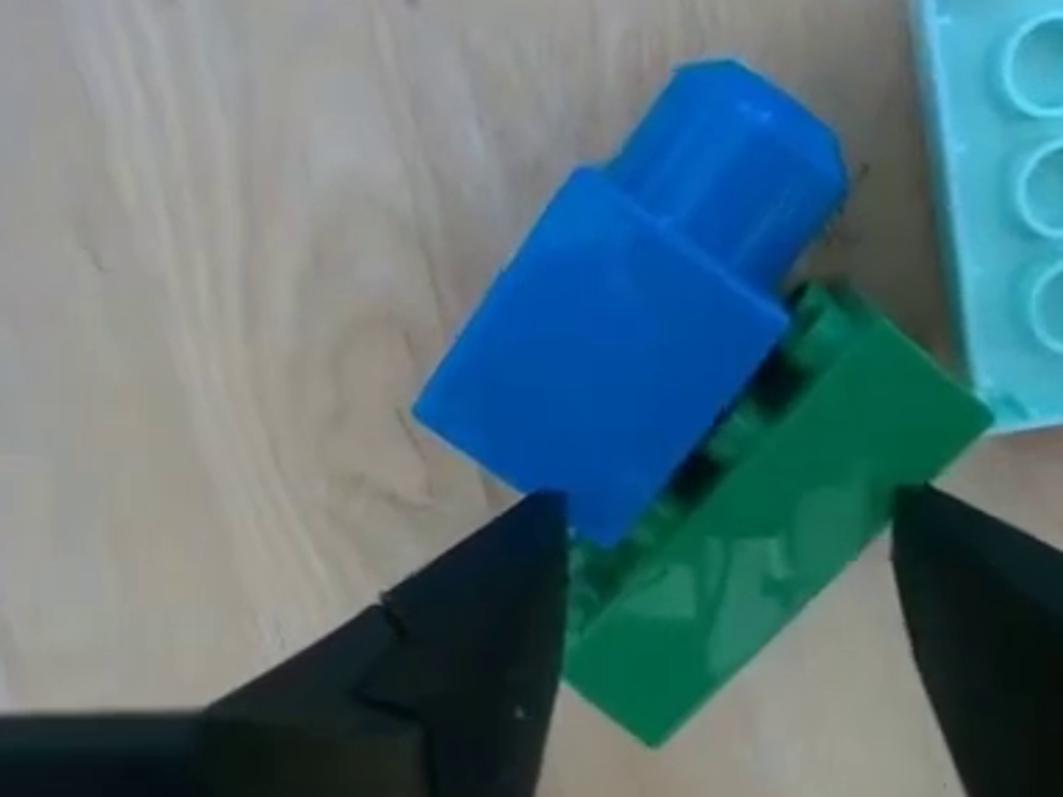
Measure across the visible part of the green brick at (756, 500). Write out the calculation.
Physical span: about 6.8 cm
Edge pixels: (578, 693), (909, 337)
Span in the image = sqrt((909 - 578)^2 + (693 - 337)^2) = 486 px
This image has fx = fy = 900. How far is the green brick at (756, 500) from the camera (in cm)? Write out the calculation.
Depth = focal length * physical span / span in the image = 900 * 6.8 / 486 = 12.6 cm
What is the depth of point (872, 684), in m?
0.153
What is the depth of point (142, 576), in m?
0.158
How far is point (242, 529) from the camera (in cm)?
15.4
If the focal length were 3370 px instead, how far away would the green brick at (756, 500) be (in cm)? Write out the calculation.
Depth = focal length * physical span / span in the image = 3370 * 6.8 / 486 = 47.2 cm
